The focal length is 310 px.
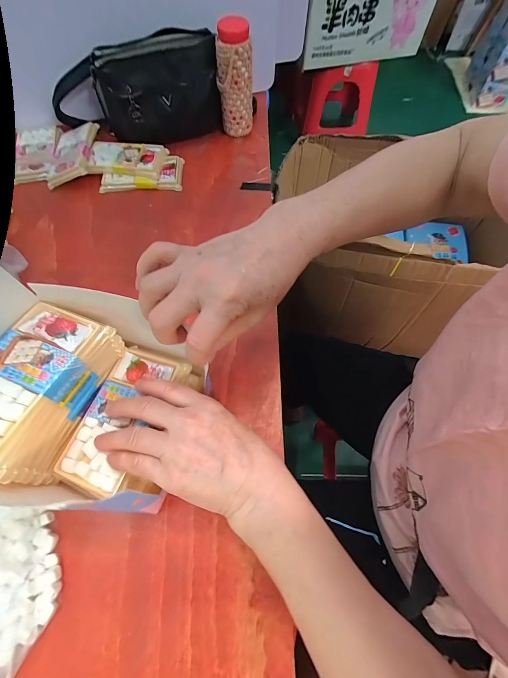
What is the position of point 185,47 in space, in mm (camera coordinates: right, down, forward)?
(-107, -454, 479)

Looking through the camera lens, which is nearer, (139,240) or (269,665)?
(269,665)

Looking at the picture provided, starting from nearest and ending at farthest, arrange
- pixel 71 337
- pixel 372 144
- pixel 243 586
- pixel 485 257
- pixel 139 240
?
pixel 71 337, pixel 243 586, pixel 139 240, pixel 372 144, pixel 485 257

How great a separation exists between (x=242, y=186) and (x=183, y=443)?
0.458m

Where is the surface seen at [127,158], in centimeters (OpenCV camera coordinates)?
(-21.3, -30.4, 51.9)

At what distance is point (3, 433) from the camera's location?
22.3 cm

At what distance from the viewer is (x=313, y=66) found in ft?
4.064

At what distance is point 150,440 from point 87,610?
196mm

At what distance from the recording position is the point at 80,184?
0.518 m

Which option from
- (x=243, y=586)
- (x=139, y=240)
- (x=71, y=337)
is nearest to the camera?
(x=71, y=337)

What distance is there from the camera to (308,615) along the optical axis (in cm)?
21.7

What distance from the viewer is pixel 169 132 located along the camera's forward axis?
54.8 cm

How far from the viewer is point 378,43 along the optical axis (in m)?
1.269

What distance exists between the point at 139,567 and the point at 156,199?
0.511 m

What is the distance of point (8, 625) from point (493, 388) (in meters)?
0.455

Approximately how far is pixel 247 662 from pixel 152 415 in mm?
240

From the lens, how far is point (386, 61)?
4.490ft

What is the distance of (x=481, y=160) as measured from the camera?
26.4 cm

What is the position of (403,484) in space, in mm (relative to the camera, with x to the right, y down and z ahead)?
(175, 169, 358)

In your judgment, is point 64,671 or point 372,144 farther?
point 372,144

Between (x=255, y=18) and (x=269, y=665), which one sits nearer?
(x=269, y=665)

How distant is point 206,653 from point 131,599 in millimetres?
84

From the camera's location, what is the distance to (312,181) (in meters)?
0.821
